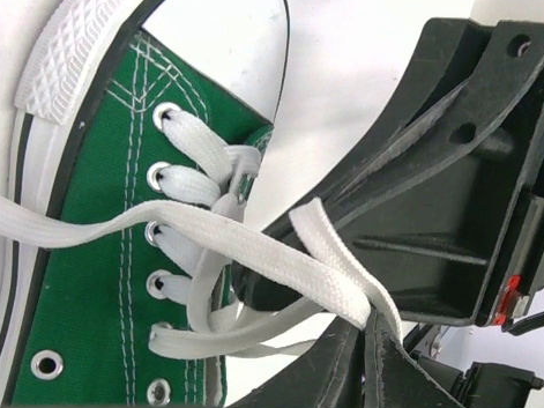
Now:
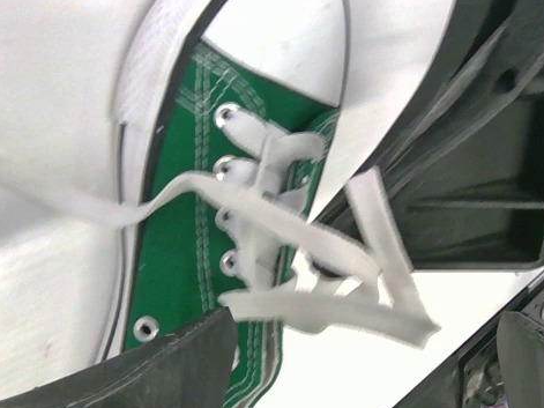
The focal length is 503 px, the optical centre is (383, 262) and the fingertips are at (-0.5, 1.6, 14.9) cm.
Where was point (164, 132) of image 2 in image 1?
[88, 128]
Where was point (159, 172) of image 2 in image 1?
[77, 176]
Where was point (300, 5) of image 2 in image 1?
[247, 11]
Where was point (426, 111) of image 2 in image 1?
[381, 150]
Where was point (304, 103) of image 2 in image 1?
[244, 114]
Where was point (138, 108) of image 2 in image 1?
[55, 95]
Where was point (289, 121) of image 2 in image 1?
[229, 132]
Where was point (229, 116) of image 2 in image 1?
[169, 116]
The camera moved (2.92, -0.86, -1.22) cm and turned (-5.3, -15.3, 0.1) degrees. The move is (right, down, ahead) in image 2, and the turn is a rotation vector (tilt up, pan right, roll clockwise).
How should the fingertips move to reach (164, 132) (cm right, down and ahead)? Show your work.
Match in image 1: (88, 128)
Lens distortion: small
Corrected for the turn = (88, 128) rotated by (5.3, 15.3, -0.1) degrees = (242, 95)
Parallax in x = 242 − 164 = 78 px
Pixels from centre = 242 − 383 = -141 px
Depth = (focal length × move right − pixels from centre × move ahead) / parallax = (503 × 2.92 − (-141) × (-1.22)) / 78 = (1468.76 − 172.02) / 78 = 1296.74 / 78 = 16.6 cm
Right of the camera = (x − centre x) × depth / focal length = (164 − 383) × 16.6 / 503 = -7.2 cm
Down from the camera = (y − centre y) × depth / focal length = (132 − 262) × 16.6 / 503 = -4.3 cm
Offset = (right, down, depth) − fingertips = (-7.2, -4.3, 16.6) − (-0.5, 1.6, 14.9) = (-6.7, -5.9, 1.7) cm
Is that point where the fingertips would close? no
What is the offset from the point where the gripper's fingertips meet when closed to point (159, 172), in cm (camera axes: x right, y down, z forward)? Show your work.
Match in image 1: (77, 176)
Lens distortion: small
Corrected for the turn = (77, 176) rotated by (5.3, 15.3, -0.1) degrees = (235, 140)
Parallax in x = 235 − 159 = 76 px
Pixels from centre = 235 − 383 = -148 px
Depth = (focal length × move right − pixels from centre × move ahead) / parallax = (503 × 2.92 − (-148) × (-1.22)) / 76 = (1468.76 − 180.56) / 76 = 1288.2 / 76 = 16.9 cm
Right of the camera = (x − centre x) × depth / focal length = (159 − 383) × 16.9 / 503 = -7.5 cm
Down from the camera = (y − centre y) × depth / focal length = (172 − 262) × 16.9 / 503 = -3.0 cm
Offset = (right, down, depth) − fingertips = (-7.5, -3.0, 16.9) − (-0.5, 1.6, 14.9) = (-7.0, -4.6, 2.0) cm
Is that point where the fingertips would close? no
